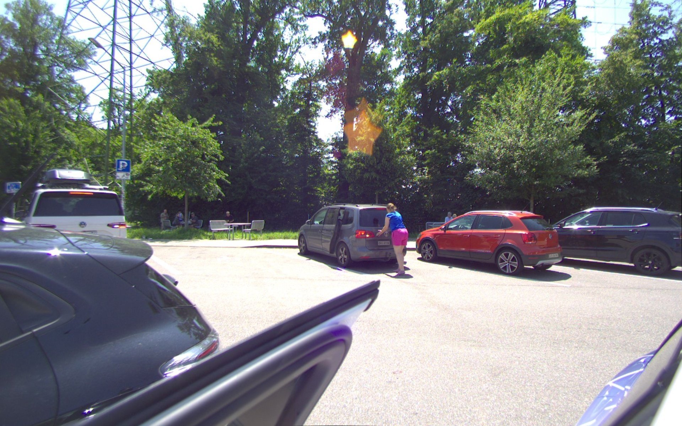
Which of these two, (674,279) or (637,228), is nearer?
(674,279)

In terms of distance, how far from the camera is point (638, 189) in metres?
20.5

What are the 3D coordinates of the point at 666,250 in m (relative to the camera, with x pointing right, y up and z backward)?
(7.70, -0.94, -8.23)

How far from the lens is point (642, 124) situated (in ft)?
69.0

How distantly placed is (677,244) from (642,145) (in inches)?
604

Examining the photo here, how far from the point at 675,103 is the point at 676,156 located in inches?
192

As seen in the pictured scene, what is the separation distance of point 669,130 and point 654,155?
2.34 m

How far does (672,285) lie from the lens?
276 inches

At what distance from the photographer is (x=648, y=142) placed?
1998cm

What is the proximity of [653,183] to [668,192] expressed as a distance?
45.8 inches

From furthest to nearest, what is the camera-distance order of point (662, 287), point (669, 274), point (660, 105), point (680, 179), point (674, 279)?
point (660, 105) → point (680, 179) → point (669, 274) → point (674, 279) → point (662, 287)

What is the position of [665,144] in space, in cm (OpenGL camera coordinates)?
(1816, 341, -1946)

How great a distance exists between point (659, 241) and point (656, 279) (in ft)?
3.85

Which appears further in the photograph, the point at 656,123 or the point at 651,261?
the point at 656,123

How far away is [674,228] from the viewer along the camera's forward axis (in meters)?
8.13

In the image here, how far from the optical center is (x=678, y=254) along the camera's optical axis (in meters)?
8.02

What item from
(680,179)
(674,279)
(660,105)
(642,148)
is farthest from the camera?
(660,105)

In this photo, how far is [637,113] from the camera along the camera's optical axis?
67.6ft

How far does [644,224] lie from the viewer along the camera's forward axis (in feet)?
28.1

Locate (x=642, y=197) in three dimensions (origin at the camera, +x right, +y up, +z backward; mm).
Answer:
(16432, 585, -18934)

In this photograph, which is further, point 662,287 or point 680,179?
point 680,179

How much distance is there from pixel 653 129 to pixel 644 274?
17.4 meters

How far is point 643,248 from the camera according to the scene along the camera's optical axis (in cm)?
864
